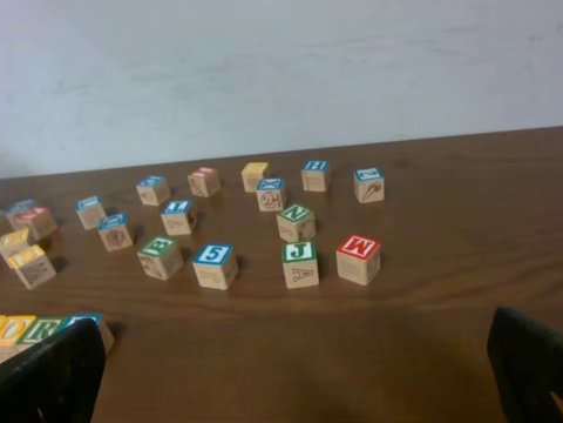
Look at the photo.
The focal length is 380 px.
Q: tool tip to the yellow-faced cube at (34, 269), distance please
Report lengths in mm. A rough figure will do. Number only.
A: 406
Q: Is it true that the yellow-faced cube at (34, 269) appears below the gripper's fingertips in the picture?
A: no
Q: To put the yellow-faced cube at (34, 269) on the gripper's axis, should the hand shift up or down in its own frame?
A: down
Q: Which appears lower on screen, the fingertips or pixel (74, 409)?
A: pixel (74, 409)
